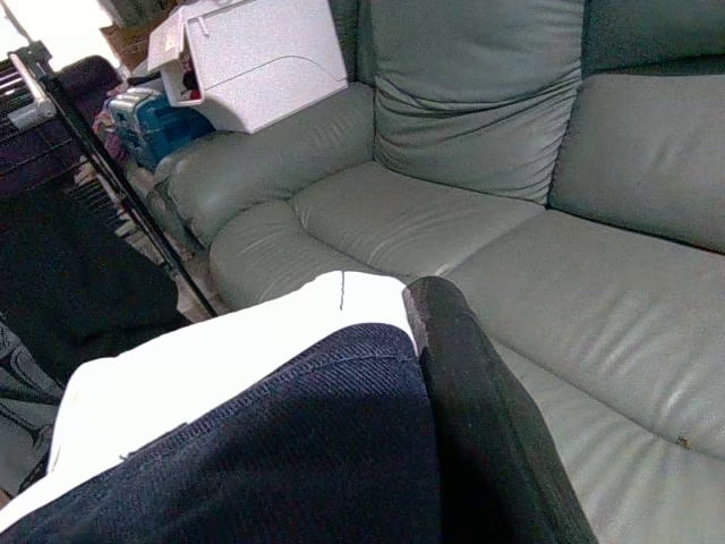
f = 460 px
Prompt: How far is the point at (x=670, y=309) from me, looking through this camera? Round it.
Response: ~55cm

Prompt: Kindly provide the distance between the point at (x=429, y=436) and the point at (x=369, y=108). Round it.
Response: ~117cm

Prompt: Which is nearer in depth, the point at (x=474, y=70) or the point at (x=229, y=101)?
Response: The point at (x=474, y=70)

Prompt: How far away does the point at (x=369, y=108) sit from the point where this was shot? Round it.
Response: ~115cm

Prompt: how about the point at (x=318, y=124), is it farther than 250cm from the camera
Reply YES or NO.
Response: NO

Prompt: How far does the camera sit from the point at (x=429, y=436)? Round it.
Response: ~6cm

Prompt: Distance between the point at (x=670, y=309) and the point at (x=474, y=70) please
Round it.
Response: ~54cm

